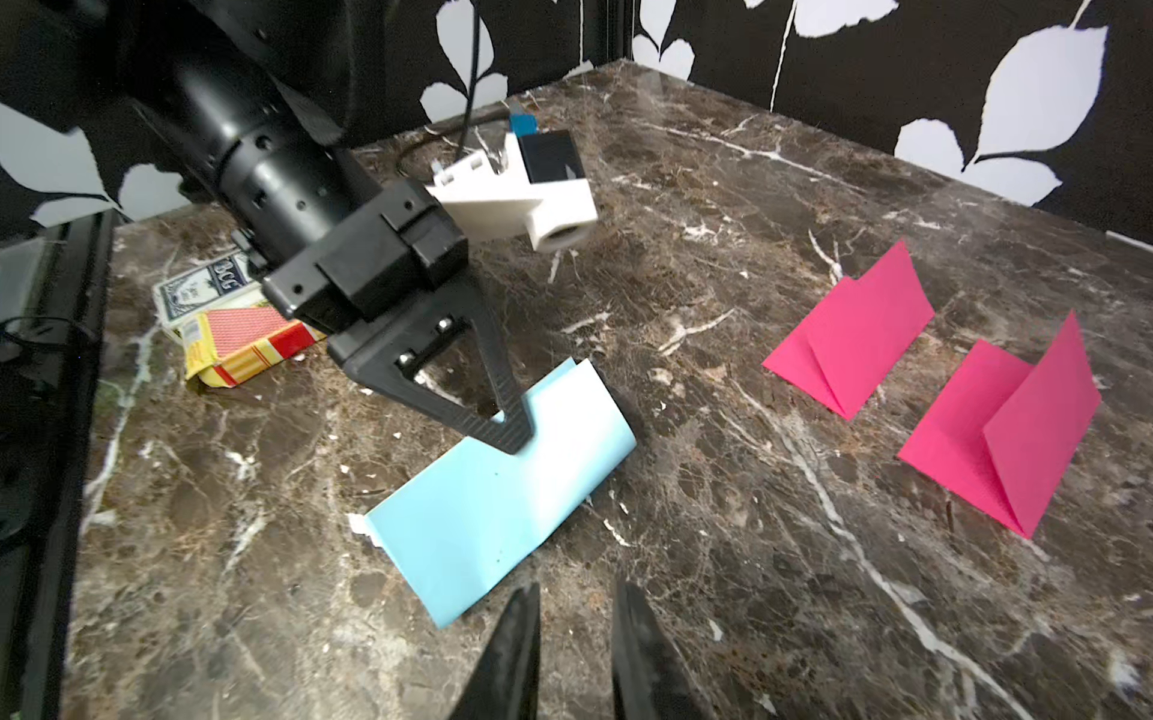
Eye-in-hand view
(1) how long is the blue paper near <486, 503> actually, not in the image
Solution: Approx. 11.7 cm
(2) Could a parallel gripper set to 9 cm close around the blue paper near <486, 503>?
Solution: Yes
